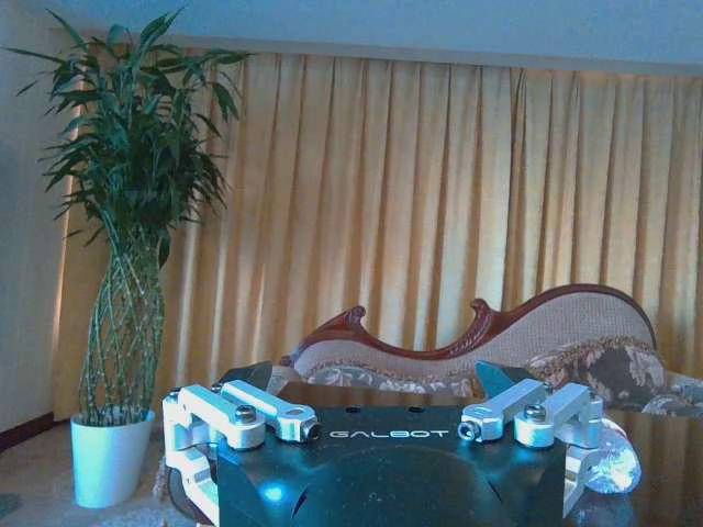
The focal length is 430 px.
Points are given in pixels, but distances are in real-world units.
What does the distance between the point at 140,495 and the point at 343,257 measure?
1.536 m

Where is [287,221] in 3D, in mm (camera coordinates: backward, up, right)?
(-2581, 286, -393)

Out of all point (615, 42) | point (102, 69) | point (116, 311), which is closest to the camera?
point (116, 311)

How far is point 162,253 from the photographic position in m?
2.108

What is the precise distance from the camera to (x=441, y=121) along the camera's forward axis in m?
2.566

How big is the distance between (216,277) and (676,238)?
2722 millimetres

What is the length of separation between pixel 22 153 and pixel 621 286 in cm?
335.8

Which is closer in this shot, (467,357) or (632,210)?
(467,357)

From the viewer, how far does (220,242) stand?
2589 mm

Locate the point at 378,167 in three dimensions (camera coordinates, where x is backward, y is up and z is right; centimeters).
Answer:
(-257.1, 60.5, 14.9)

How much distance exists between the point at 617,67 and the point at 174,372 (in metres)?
3.119

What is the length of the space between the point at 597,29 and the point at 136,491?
3015mm

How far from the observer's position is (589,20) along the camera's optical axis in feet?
6.470

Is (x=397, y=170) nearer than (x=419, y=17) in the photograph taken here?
No

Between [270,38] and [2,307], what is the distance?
6.546 feet

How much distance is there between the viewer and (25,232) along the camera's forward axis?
2.296 metres

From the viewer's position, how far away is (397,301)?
253.5cm

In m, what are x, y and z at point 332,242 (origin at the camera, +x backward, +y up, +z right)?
(-2.568, 0.160, -0.124)

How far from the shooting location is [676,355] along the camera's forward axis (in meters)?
2.494

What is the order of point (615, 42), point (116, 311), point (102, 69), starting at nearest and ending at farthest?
point (116, 311) < point (615, 42) < point (102, 69)

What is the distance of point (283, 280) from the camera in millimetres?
2575

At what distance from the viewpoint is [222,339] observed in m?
2.560

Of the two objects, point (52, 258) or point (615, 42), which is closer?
point (615, 42)
